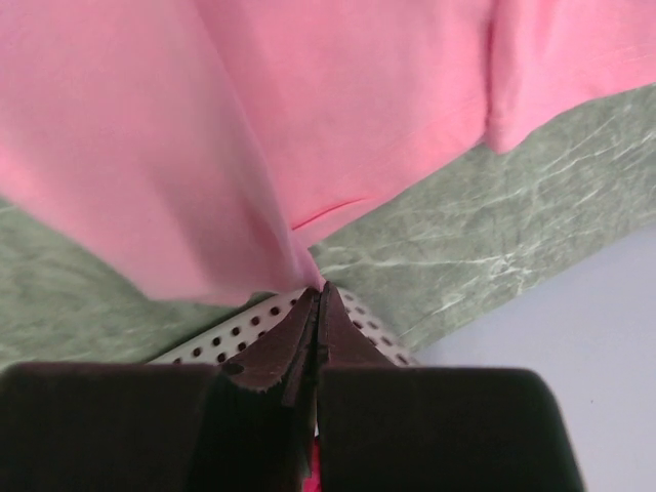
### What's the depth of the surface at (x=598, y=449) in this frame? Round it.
13 in

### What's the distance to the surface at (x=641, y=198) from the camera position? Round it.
14 in

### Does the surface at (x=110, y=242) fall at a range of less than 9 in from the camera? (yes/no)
yes

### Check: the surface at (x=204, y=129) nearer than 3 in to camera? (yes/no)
no

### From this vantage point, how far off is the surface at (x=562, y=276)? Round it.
16 in

